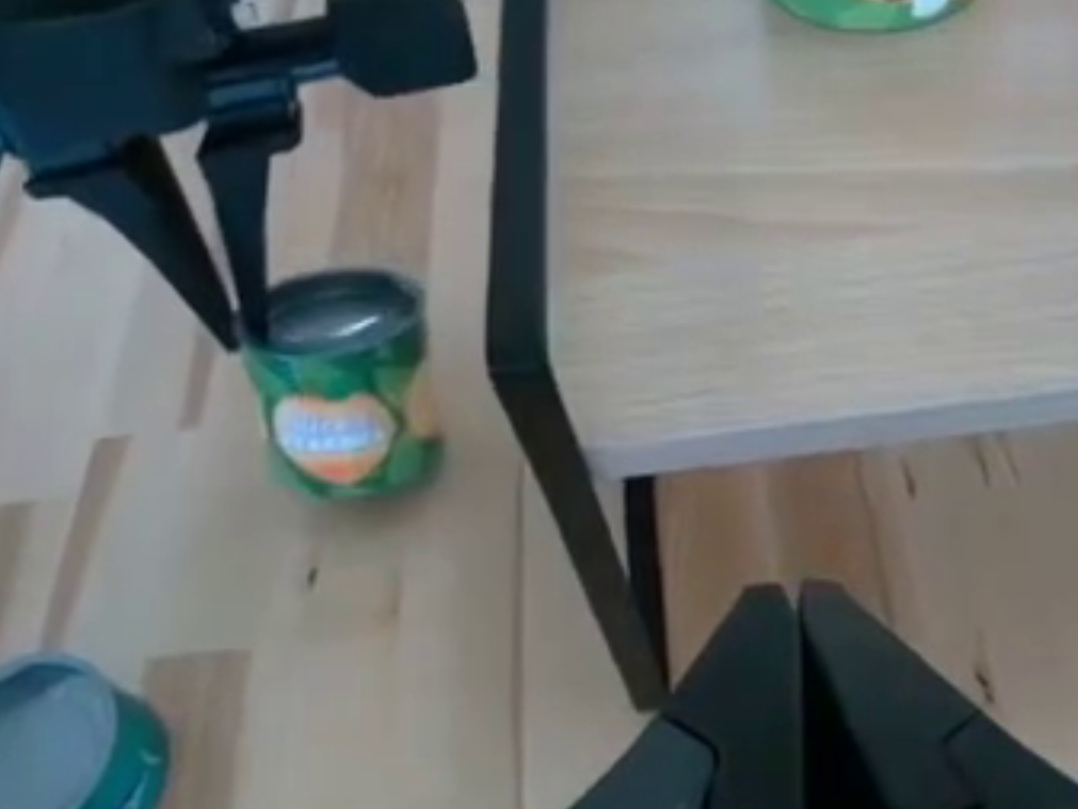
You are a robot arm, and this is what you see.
the small yellow-green labelled metal can at (337,359) grip opening - 0.055 m.
dist the green-labelled can at (46,749) to the small yellow-green labelled metal can at (337,359) - 0.150 m.
depth reading for the small yellow-green labelled metal can at (337,359) - 0.338 m.
the small yellow-green labelled metal can at (337,359) longest dimension - 0.079 m.
the green-labelled can at (46,749) camera depth - 0.318 m.
